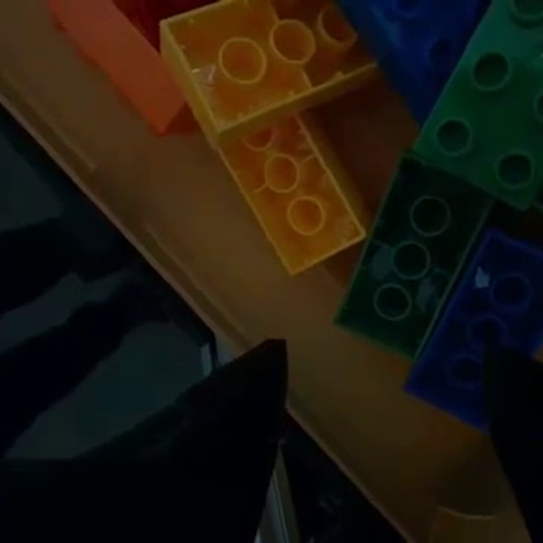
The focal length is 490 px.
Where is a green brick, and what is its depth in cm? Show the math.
Pixel: (433, 211)
Edges: (369, 236), (455, 278)
Apparent size = sqrt((455 - 369)^2 + (278 - 236)^2) = 96 px
Physical size: about 3.1 cm
Distance from the camera = focal length * physical size / apparent size = 490 * 3.1 / 96 = 15.8 cm
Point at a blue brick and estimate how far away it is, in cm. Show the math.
Pixel: (516, 288)
Edges: (448, 306), (535, 352)
Apparent size = sqrt((535 - 448)^2 + (352 - 306)^2) = 98 px
Physical size: about 3.1 cm
Distance from the camera = focal length * physical size / apparent size = 490 * 3.1 / 98 = 15.5 cm
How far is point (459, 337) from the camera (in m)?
0.16
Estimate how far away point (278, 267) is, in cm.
18.3
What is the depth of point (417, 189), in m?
0.15
